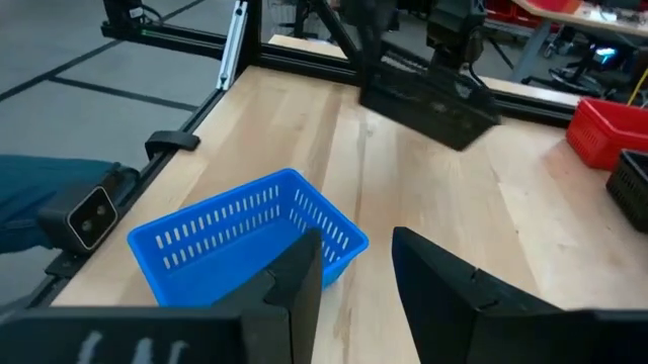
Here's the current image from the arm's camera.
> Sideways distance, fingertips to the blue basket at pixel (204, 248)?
120 mm left
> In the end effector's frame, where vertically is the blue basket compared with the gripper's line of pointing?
100 mm down
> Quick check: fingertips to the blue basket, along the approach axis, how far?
about 156 mm
